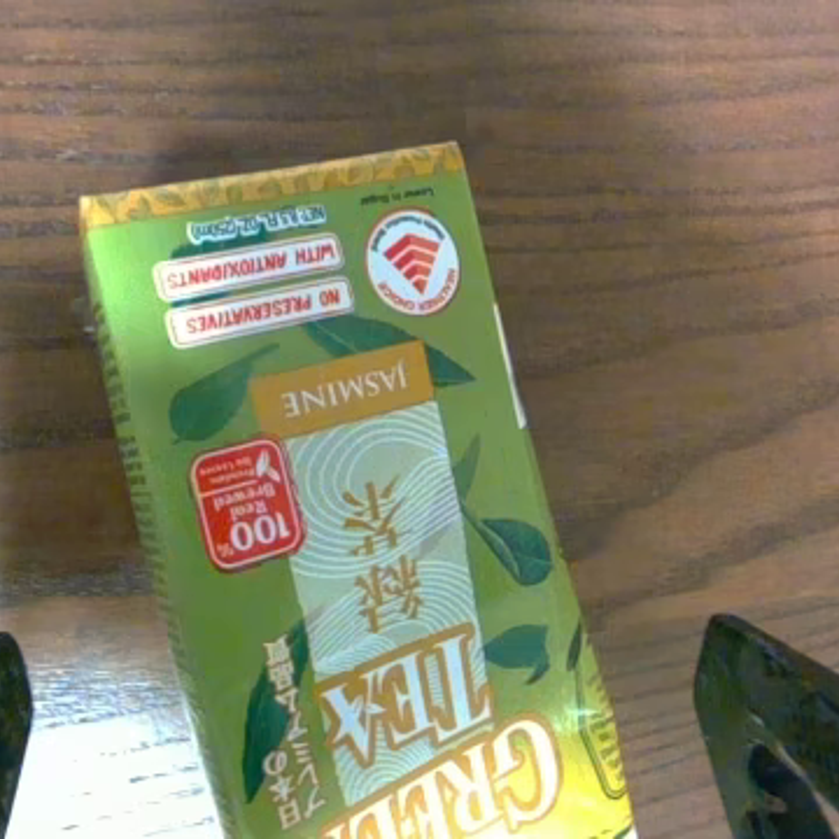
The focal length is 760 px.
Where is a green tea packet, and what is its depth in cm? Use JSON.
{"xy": [404, 714], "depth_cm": 10.2}
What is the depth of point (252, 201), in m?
0.098
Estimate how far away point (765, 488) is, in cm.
16.6
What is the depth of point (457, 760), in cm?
10.4
